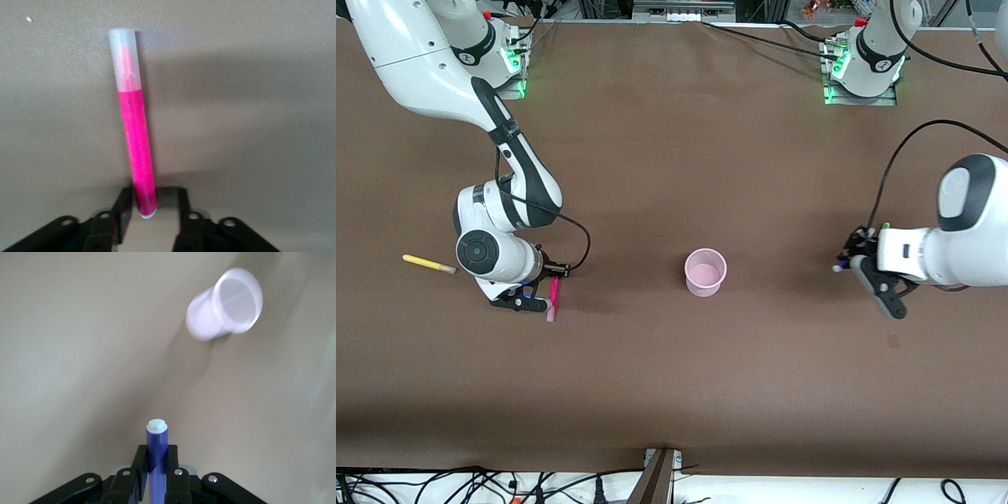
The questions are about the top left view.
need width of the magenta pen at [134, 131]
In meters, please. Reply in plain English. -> Around 0.014 meters across.
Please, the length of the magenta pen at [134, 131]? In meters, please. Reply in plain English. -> I make the magenta pen at [134, 131] about 0.128 meters.
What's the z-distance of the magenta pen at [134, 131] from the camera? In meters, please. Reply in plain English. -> Looks like 0.127 meters.
